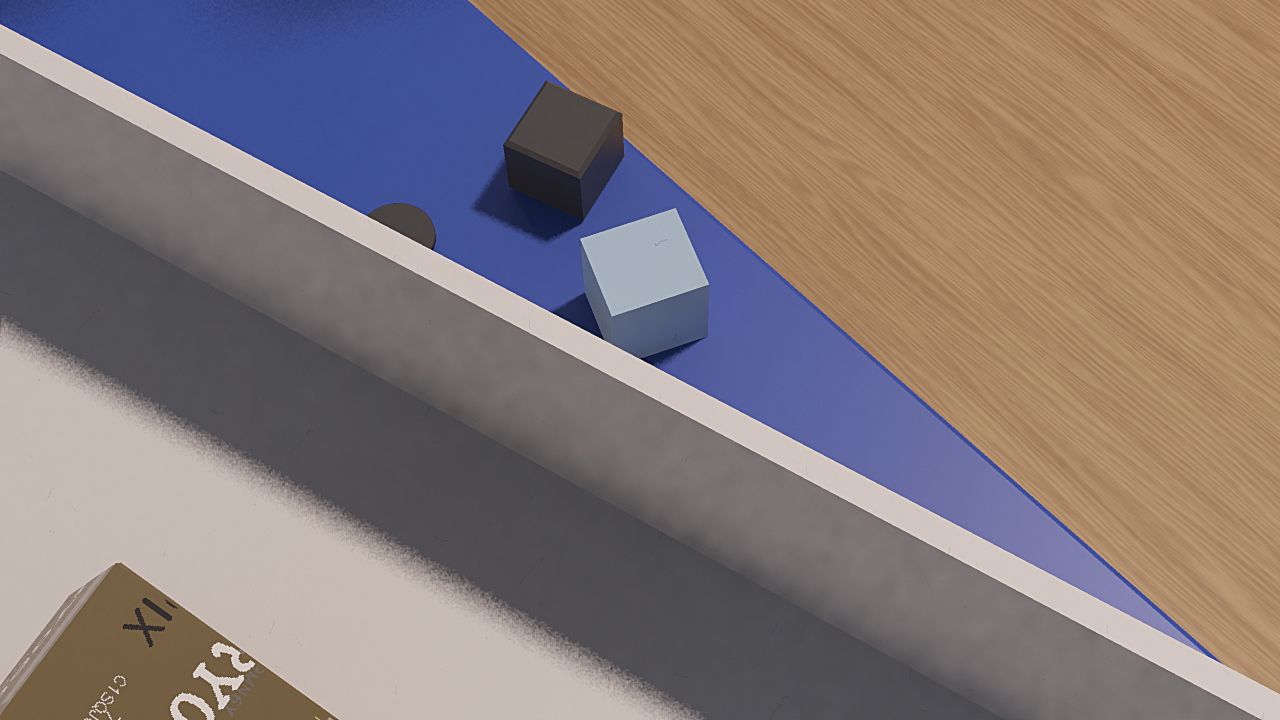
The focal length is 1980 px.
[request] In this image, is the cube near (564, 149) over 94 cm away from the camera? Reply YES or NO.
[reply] NO
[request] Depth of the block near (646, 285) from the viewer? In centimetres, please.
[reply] 48
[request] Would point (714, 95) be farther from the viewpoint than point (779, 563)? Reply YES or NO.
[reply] YES
